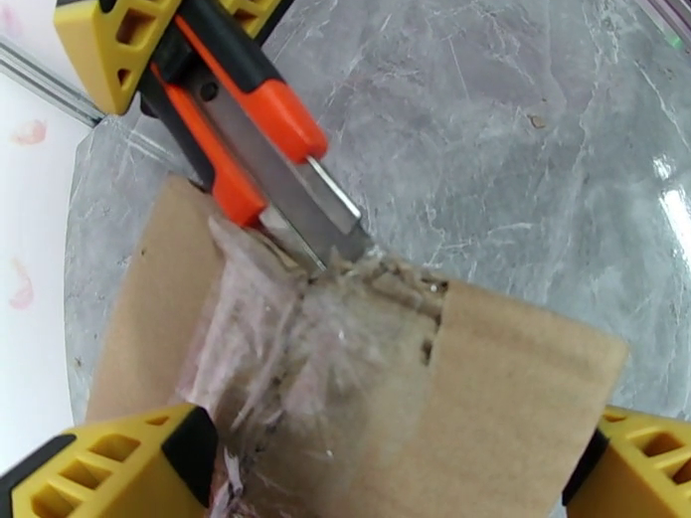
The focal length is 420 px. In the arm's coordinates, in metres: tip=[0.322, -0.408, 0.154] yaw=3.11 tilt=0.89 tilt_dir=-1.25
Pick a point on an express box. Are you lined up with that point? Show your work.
Express box: pixel (447, 391)
Spot straight below the gripper: (398, 430)
Gap right in the image ≈ 0.017 m
Gap up in the image ≈ 0.012 m
Image right, in the arm's axes = (cos(yaw), sin(yaw)) = (cos(3.11), sin(3.11)) = (-1.000, 0.032)
Image up, in the arm's axes = (-sin(yaw), cos(yaw)) = (-0.032, -1.000)
Move = gap right × image right + gap up × image up = 0.017 × (-1.000, 0.032) + 0.012 × (-0.032, -1.000) = (-0.017, -0.011) m
New position = tip + move = (0.322, -0.408) + (-0.017, -0.011) = (0.305, -0.419) m
Length of the move = √((-0.017)² + (-0.011)²) = 0.02025 m
Lined up (within 0.02 m)? 0.02025 ≥ 0.02, so no
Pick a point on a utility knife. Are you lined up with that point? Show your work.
Utility knife: pixel (264, 127)
Spot straight below the gripper: (398, 430)
Gap right in the image ≈ -0.017 m
Gap up in the image ≈ 0.064 m
Image right, in the arm's axes = (cos(yaw), sin(yaw)) = (cos(3.11), sin(3.11)) = (-1.000, 0.032)
Image up, in the arm's axes = (-sin(yaw), cos(yaw)) = (-0.032, -1.000)
Move = gap right × image right + gap up × image up = -0.017 × (-1.000, 0.032) + 0.064 × (-0.032, -1.000) = (0.015, -0.065) m
New position = tip + move = (0.322, -0.408) + (0.015, -0.065) = (0.337, -0.473) m
Length of the move = √(0.015² + (-0.065)²) = 0.067 m
Lined up (within 0.02 m)? 0.067 ≥ 0.02, so no
